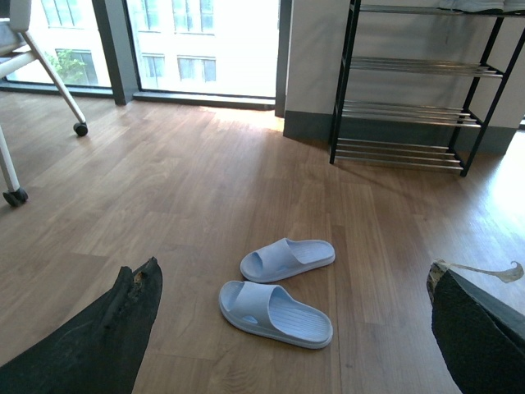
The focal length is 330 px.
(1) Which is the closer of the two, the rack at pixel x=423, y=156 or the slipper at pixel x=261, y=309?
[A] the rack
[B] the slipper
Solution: B
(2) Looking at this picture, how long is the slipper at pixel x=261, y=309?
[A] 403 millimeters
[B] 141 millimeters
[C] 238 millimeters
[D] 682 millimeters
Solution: C
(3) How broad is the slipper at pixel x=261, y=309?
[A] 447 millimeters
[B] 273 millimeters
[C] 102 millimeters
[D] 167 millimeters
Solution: C
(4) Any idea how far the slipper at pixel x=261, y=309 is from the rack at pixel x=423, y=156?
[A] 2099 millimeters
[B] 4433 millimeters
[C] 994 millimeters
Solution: C
